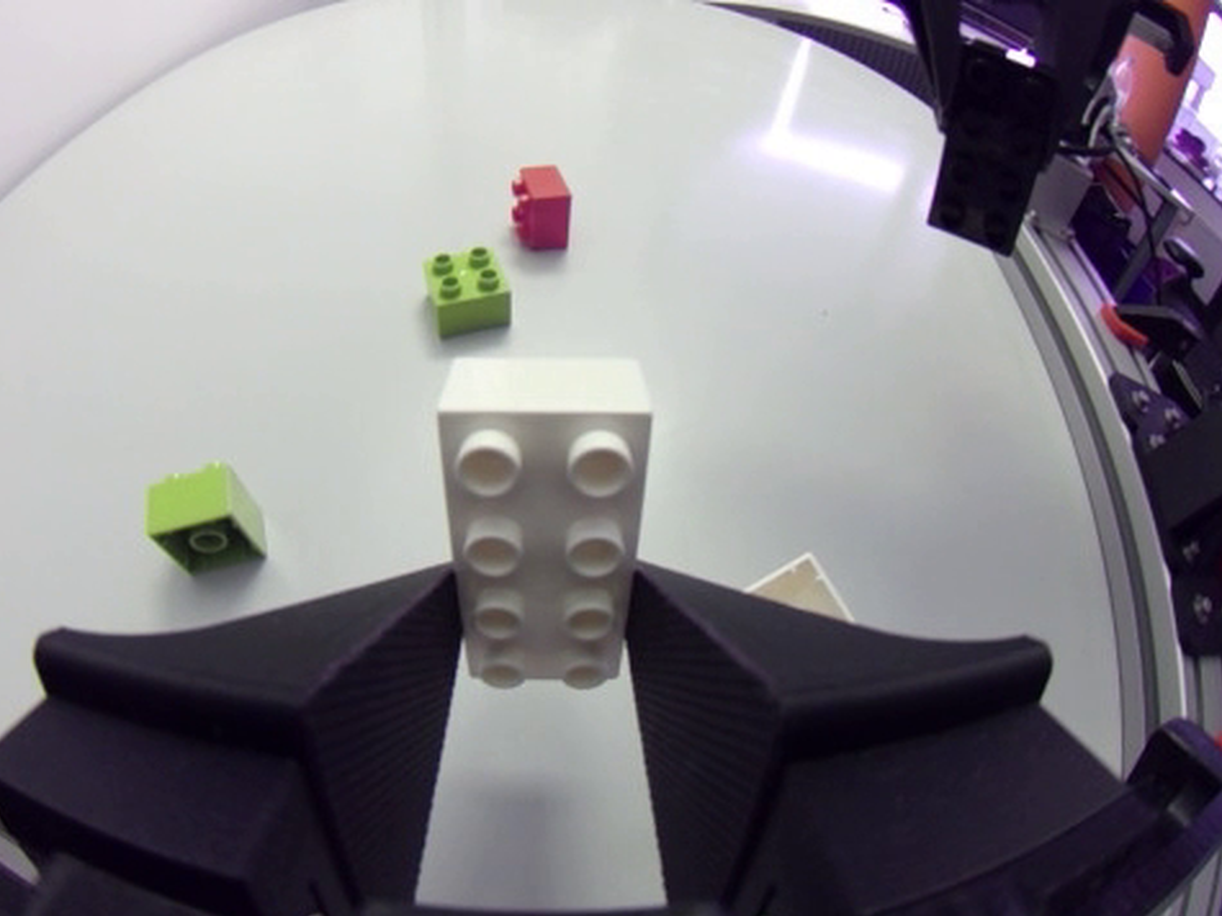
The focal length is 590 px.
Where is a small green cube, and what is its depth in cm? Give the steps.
Position in the image: (466, 279)
Endpoints: (431, 298), (504, 283)
Span in pixels = sqrt((504 - 431)^2 + (298 - 283)^2) = 75 px
Actual span: about 3.0 cm
Distance from the camera = focal length * actual span / span in pixels = 590 * 3.0 / 75 = 23.6 cm
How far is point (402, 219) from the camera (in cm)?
29.7
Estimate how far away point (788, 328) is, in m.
0.257
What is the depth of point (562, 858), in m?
0.128
